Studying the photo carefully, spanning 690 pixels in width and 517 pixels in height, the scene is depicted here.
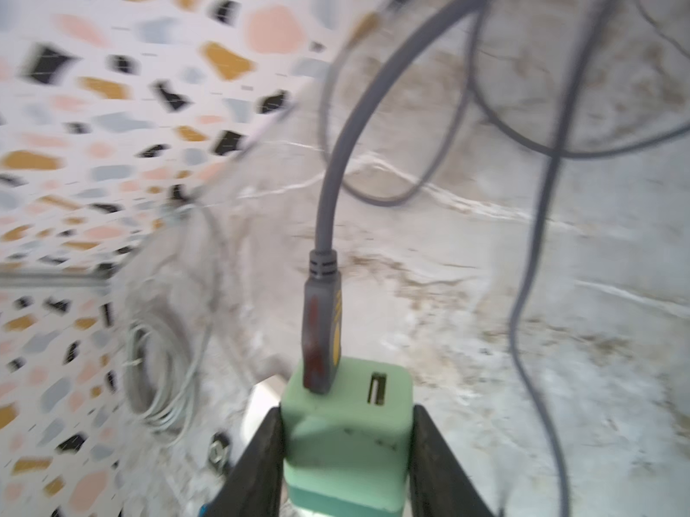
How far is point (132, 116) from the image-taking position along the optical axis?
0.359m

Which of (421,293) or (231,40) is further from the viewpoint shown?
(231,40)

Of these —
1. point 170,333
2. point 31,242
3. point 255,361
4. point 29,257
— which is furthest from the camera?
point 29,257

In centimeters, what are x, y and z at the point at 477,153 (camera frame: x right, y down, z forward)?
(11.0, -8.2, 24.0)

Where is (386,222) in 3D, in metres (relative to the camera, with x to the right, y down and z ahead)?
(0.040, -0.033, 0.284)

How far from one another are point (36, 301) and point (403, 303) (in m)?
0.790

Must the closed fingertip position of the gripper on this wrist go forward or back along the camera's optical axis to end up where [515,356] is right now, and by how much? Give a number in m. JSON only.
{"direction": "forward", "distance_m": 0.121}

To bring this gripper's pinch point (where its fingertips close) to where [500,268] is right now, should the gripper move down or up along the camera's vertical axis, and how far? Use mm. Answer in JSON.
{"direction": "up", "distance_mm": 43}

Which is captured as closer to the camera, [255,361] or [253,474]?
[253,474]

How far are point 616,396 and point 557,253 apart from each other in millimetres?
91

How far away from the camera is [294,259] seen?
1.147 ft

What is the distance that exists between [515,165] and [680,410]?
17.2cm

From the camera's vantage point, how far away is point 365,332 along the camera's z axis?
0.947 ft

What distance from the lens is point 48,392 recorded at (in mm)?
592

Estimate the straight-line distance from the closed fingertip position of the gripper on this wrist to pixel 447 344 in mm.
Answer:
172

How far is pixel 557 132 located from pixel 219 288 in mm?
426

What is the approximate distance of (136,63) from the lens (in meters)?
0.305

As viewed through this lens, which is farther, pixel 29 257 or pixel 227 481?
pixel 29 257

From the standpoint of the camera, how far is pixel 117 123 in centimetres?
36.3

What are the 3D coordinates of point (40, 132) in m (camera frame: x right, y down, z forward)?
(-0.363, -0.140, 0.346)

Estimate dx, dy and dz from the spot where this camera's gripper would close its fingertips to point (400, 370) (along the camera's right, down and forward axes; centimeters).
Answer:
(1.7, -1.5, 0.1)

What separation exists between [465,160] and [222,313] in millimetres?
365

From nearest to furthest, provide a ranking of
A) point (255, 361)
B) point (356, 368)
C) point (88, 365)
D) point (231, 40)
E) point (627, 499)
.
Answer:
1. point (356, 368)
2. point (627, 499)
3. point (231, 40)
4. point (255, 361)
5. point (88, 365)

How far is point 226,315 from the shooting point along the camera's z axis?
417mm

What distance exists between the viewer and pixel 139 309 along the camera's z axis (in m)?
0.574

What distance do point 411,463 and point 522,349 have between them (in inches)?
6.62

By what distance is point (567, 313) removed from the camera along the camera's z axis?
20.0 cm
